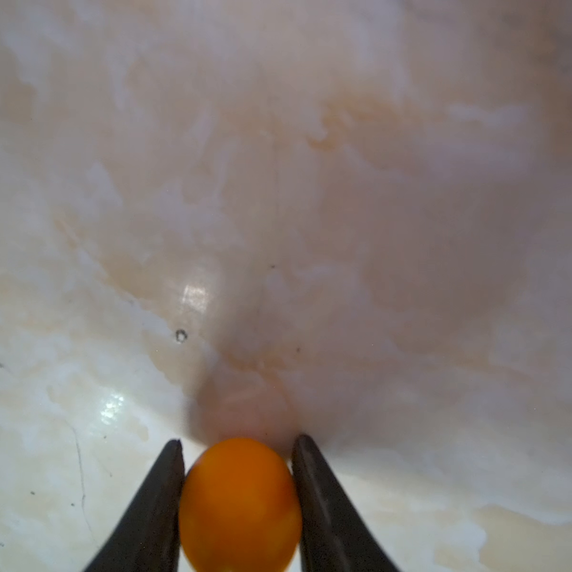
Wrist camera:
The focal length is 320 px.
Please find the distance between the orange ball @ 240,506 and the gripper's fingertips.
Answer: 19 mm
